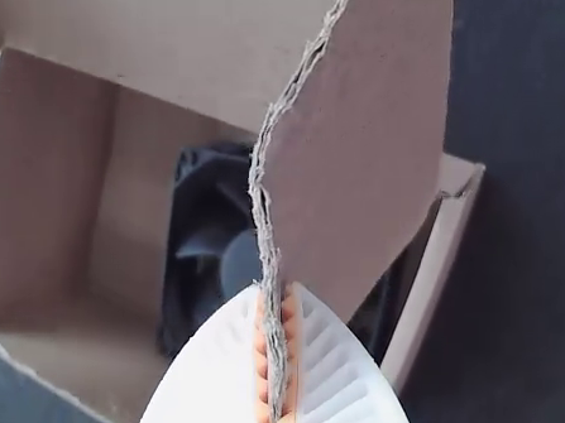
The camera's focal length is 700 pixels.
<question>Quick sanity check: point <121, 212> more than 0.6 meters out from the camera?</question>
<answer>no</answer>
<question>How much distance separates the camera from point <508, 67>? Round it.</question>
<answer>about 26 centimeters</answer>
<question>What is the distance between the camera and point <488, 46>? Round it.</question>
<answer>about 26 centimeters</answer>
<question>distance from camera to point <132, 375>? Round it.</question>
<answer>about 29 centimeters</answer>
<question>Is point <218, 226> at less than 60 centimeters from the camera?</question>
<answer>yes</answer>
